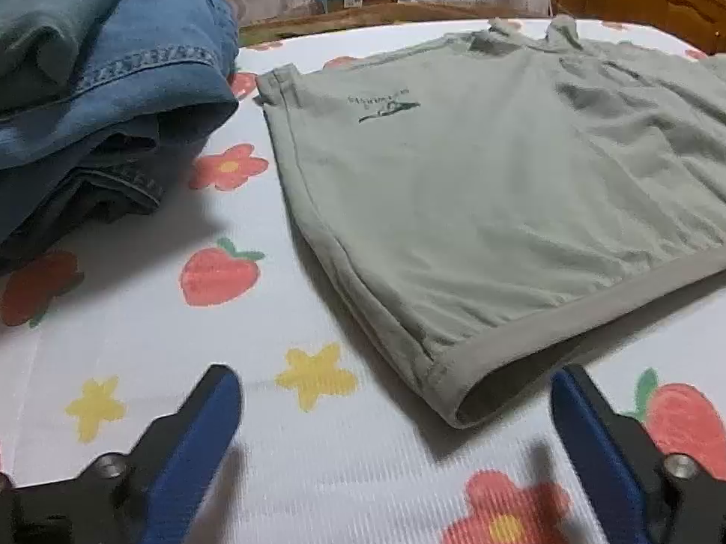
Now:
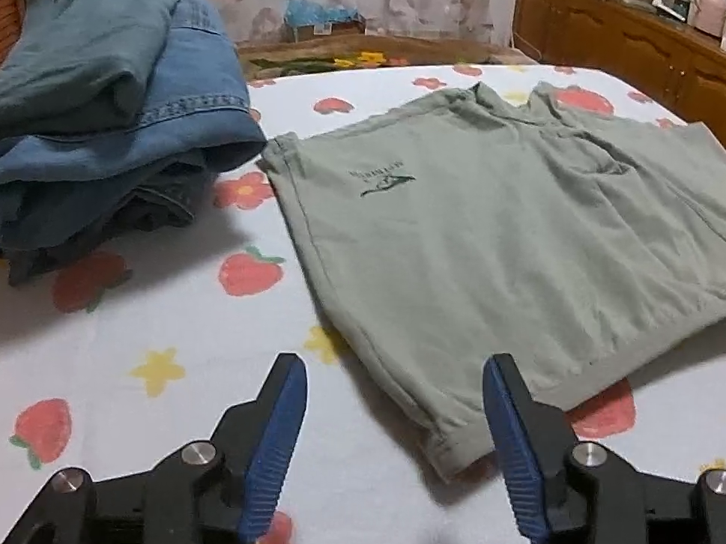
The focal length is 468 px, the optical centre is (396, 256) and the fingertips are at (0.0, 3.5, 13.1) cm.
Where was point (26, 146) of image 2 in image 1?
out of view
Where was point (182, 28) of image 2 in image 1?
out of view
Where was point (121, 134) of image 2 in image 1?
[53, 106]
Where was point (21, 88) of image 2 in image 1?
out of view
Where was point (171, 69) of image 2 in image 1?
[123, 24]
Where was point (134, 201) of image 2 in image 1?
[84, 187]
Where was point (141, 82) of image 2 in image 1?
[70, 39]
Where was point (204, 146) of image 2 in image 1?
[151, 112]
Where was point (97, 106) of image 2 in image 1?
[23, 75]
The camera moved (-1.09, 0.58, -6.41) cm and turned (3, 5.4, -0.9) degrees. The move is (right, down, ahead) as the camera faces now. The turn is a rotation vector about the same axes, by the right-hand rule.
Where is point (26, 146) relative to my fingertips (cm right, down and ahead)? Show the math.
Same point in image 1: out of view, so can't triangulate
Estimated depth ≈ 16.0 cm
Right of the camera ≈ -16.9 cm
Down from the camera ≈ -5.1 cm
Offset = (right, down, depth) - fingertips = (-16.9, -5.1, 16.0) - (0.0, 3.5, 13.1) = (-16.9, -8.6, 2.9) cm
If I closed now, would that point be between the fingertips? no
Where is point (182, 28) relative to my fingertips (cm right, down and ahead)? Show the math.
Same point in image 1: out of view, so can't triangulate
Estimated depth ≈ 23.4 cm
Right of the camera ≈ -12.8 cm
Down from the camera ≈ -13.7 cm
Offset = (right, down, depth) - fingertips = (-12.8, -13.7, 23.4) - (0.0, 3.5, 13.1) = (-12.8, -17.2, 10.3) cm
If I closed now, would that point be between the fingertips? no
